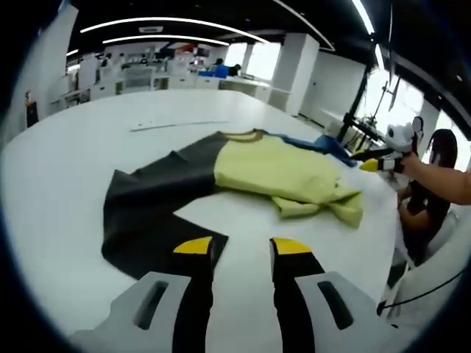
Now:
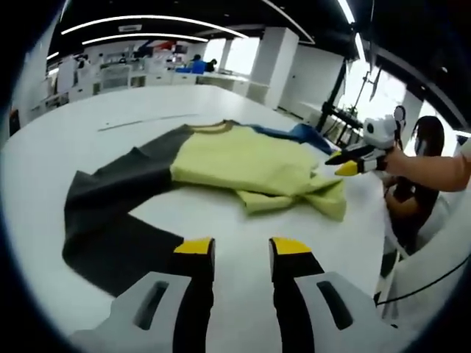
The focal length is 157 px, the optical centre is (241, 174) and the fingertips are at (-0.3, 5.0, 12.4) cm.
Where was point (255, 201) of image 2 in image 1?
[288, 207]
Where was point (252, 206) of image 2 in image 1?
[286, 211]
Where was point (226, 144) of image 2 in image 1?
[258, 153]
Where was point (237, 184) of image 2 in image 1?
[273, 191]
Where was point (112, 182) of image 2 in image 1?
[155, 183]
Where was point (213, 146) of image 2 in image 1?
[247, 154]
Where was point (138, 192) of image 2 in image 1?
[181, 194]
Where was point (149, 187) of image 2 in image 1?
[192, 191]
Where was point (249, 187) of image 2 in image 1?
[283, 194]
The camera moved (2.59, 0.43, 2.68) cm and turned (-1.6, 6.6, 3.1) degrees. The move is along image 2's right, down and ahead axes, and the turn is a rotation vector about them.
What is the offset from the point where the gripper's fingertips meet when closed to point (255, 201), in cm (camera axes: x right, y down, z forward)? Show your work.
In image 1: (288, 207)
Lens distortion: too large to triangulate
Depth by eye ≈ 18.2 cm
Right of the camera = (x - centre x) × depth / focal length = (255 - 241) × 18.2 / 157 = 1.6 cm
Down from the camera = (y - centre y) × depth / focal length = (201 - 174) × 18.2 / 157 = 3.1 cm
Offset = (right, down, depth) - fingertips = (1.6, 3.1, 18.2) - (-0.3, 5.0, 12.4) = (1.9, -1.9, 5.8) cm
Would closing now pinch that exact spot? no
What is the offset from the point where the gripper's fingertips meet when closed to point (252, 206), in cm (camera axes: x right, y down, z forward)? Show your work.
In image 1: (286, 211)
Lens distortion: too large to triangulate
Depth by eye ≈ 17.9 cm
Right of the camera = (x - centre x) × depth / focal length = (252 - 241) × 17.9 / 157 = 1.3 cm
Down from the camera = (y - centre y) × depth / focal length = (206 - 174) × 17.9 / 157 = 3.6 cm
Offset = (right, down, depth) - fingertips = (1.3, 3.6, 17.9) - (-0.3, 5.0, 12.4) = (1.6, -1.4, 5.5) cm
Would closing now pinch that exact spot? no
